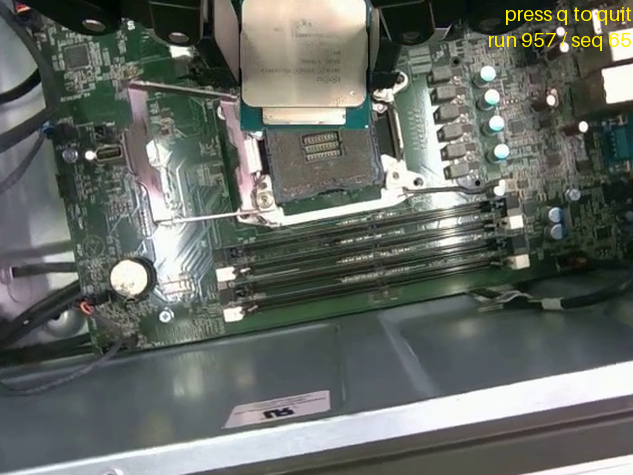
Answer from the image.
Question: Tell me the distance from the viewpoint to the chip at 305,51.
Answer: 5.8 in.

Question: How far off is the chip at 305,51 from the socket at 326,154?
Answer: 3.7 in.

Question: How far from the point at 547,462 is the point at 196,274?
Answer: 7.6 in.

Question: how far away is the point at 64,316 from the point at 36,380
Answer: 1.6 in.

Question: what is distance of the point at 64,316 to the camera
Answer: 10.2 in.

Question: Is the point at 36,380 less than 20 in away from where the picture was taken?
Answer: Yes.

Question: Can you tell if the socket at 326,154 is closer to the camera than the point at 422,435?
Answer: No.

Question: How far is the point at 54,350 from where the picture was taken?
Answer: 10.2 in.

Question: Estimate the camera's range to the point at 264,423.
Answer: 3.9 in.

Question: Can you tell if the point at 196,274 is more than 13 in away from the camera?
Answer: No.

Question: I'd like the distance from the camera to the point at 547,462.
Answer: 3.5 in.

